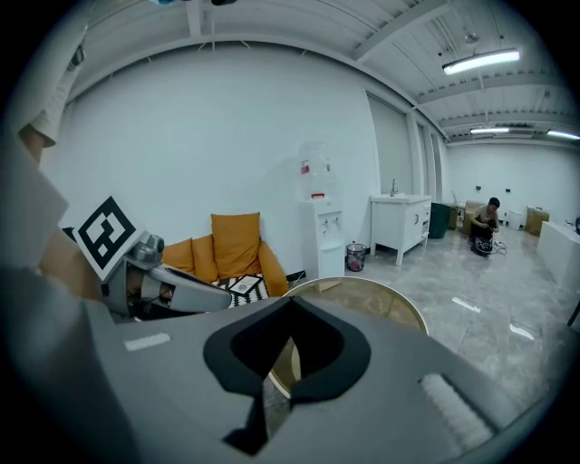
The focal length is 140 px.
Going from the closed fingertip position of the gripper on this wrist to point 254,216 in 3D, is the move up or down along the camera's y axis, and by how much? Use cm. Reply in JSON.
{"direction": "up", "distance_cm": 16.7}

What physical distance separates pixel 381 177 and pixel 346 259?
131.6 cm

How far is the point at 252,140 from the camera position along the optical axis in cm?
102.2

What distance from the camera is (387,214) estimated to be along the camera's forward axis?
1.41 meters

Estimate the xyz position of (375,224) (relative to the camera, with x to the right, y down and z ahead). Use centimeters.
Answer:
(107.3, -7.7, 159.0)

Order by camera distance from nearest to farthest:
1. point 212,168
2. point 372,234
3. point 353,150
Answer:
1. point 212,168
2. point 353,150
3. point 372,234

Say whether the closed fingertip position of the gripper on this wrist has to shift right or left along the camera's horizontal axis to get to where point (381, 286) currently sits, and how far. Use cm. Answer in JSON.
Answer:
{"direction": "right", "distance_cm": 43.1}

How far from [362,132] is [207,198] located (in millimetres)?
1868

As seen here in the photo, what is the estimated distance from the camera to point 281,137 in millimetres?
1096

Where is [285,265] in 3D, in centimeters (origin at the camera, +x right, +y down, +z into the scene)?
(-6.6, 35.4, 132.8)

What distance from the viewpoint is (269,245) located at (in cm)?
123.6

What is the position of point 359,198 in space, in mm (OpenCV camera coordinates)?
(804, -384, 1509)

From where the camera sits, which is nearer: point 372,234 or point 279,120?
point 279,120

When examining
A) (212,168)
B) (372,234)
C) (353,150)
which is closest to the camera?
(212,168)

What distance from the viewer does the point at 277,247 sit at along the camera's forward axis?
126.8cm

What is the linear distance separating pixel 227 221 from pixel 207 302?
98.6cm

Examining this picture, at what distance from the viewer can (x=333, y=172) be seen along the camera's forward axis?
1057mm

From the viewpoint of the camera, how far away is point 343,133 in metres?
1.29

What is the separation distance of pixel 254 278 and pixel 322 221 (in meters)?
0.65

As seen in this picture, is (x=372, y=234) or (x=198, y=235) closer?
(x=198, y=235)

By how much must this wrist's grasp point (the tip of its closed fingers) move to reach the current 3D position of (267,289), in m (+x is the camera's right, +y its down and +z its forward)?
(-0.127, 0.280, 0.620)

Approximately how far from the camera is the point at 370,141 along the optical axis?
1441 millimetres

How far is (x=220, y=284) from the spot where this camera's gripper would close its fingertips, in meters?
0.91

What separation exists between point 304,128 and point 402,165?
2063mm

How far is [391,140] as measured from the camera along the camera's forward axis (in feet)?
5.70

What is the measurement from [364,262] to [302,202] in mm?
1113
